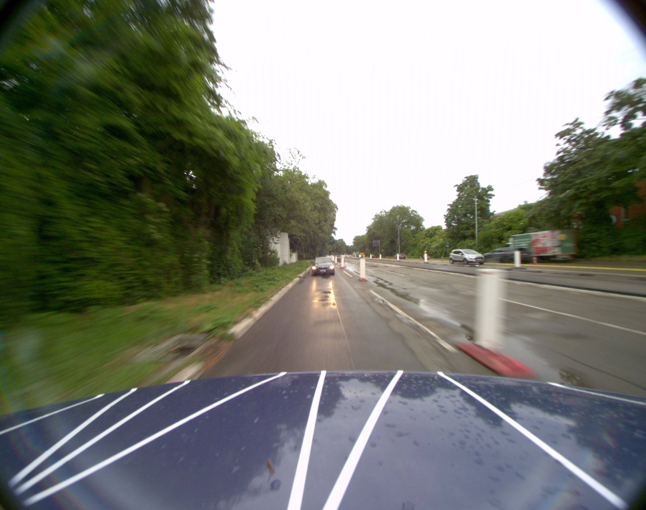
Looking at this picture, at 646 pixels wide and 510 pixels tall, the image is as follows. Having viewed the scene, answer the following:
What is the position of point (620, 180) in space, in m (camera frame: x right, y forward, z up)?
(25.12, 19.22, 6.50)

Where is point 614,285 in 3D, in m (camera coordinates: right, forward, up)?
(11.76, 9.20, -1.12)

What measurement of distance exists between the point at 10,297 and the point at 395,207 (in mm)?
82224

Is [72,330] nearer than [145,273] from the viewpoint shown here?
Yes

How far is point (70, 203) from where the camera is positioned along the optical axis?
506cm

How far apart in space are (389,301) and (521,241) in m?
23.7

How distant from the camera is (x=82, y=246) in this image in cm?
511

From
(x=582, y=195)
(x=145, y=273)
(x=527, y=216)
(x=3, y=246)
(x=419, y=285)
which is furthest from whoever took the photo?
(x=527, y=216)

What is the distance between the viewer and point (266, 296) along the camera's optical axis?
8478mm

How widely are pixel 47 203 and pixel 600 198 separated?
1179 inches

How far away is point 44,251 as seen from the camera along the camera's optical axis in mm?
4819

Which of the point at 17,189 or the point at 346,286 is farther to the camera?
the point at 346,286

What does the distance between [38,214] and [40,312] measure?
2.04m

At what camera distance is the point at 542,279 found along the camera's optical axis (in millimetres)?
11684

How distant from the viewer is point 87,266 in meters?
5.21

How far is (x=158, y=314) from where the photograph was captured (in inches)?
223

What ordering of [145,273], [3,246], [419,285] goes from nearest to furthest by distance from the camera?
[3,246], [145,273], [419,285]

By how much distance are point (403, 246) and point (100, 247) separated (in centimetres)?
7701

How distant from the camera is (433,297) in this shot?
28.2ft

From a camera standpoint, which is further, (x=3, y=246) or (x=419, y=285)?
(x=419, y=285)

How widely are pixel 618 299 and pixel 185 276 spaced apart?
14004 millimetres

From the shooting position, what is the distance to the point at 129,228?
5.75 m

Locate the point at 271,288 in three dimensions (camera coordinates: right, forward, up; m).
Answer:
(-2.38, 10.29, -1.42)
